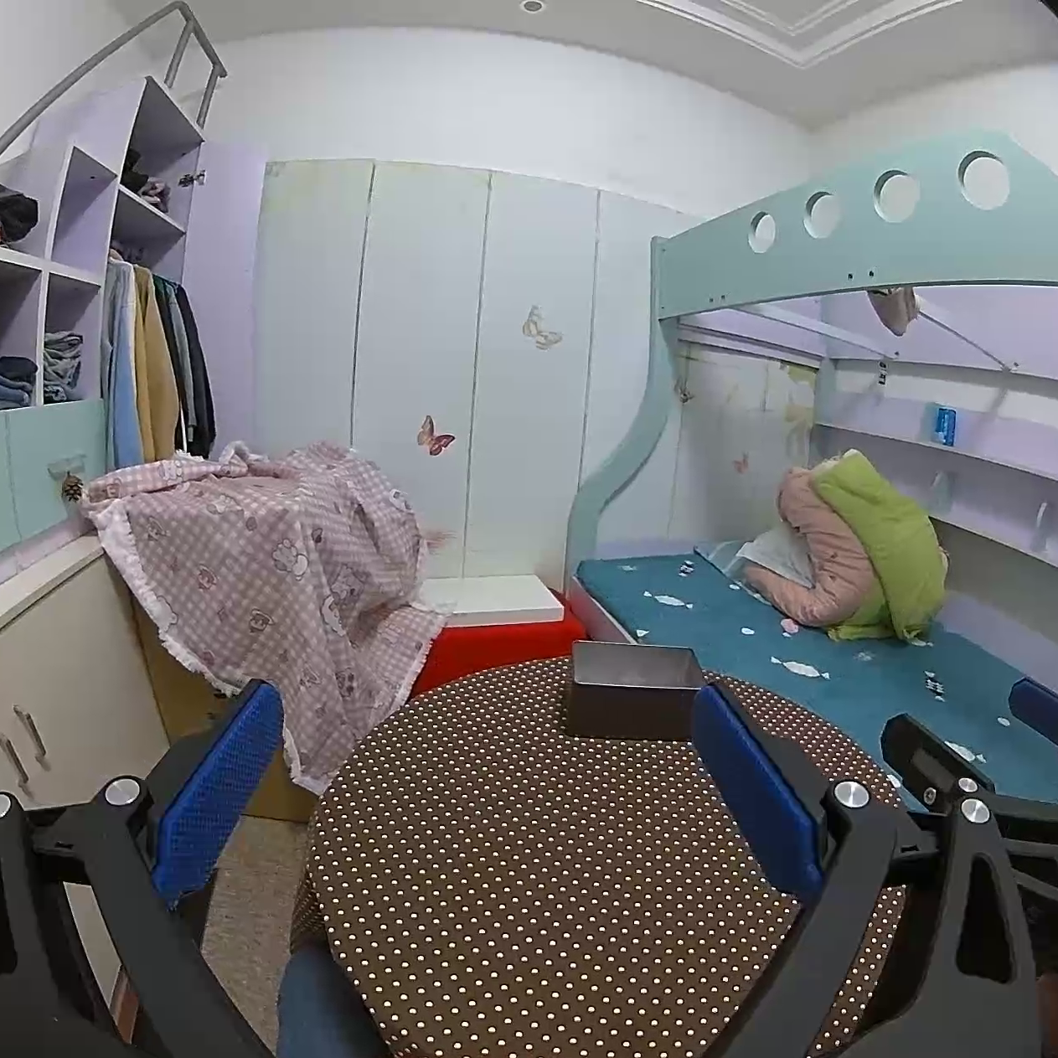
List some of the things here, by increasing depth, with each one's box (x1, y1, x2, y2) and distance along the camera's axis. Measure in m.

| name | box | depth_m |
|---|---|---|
| dark metal baking pan | [564, 641, 704, 740] | 0.485 |
| pink checkered blanket | [82, 443, 446, 793] | 0.933 |
| hanging clothes | [101, 261, 147, 470] | 0.954 |
| hanging clothes | [134, 266, 179, 461] | 1.046 |
| pink pillow | [742, 468, 875, 627] | 1.250 |
| hanging clothes | [176, 286, 216, 457] | 1.327 |

